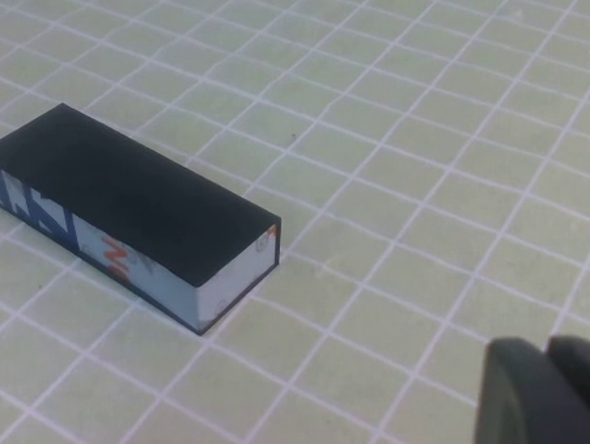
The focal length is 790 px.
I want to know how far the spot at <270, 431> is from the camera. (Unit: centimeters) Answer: 36.4 centimeters
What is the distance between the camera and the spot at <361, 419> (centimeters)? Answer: 37.2 centimeters
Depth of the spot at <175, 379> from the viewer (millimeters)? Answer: 383 millimeters
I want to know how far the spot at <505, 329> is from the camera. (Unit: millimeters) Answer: 416 millimeters
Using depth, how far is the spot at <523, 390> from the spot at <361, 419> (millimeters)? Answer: 281 millimeters
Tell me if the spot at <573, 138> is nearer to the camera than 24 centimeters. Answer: no
